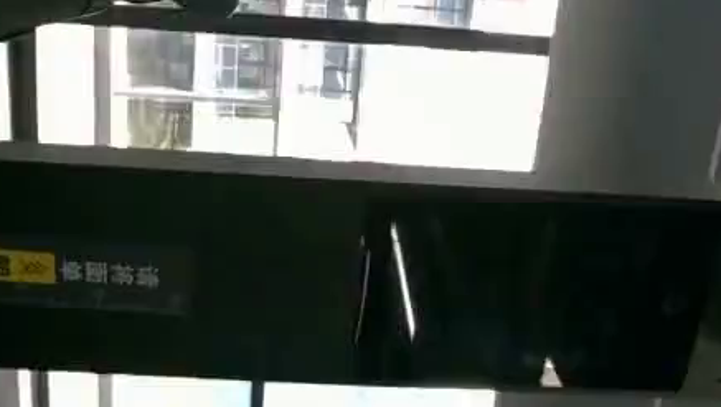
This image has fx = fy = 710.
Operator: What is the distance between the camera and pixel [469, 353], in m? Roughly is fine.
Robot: Approximately 0.48 metres
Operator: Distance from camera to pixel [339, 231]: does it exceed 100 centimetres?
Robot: No
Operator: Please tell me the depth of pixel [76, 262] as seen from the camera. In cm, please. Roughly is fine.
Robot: Approximately 43 centimetres
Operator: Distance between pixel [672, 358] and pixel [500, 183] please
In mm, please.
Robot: Approximately 167 millimetres
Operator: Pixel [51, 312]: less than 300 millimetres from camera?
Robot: No
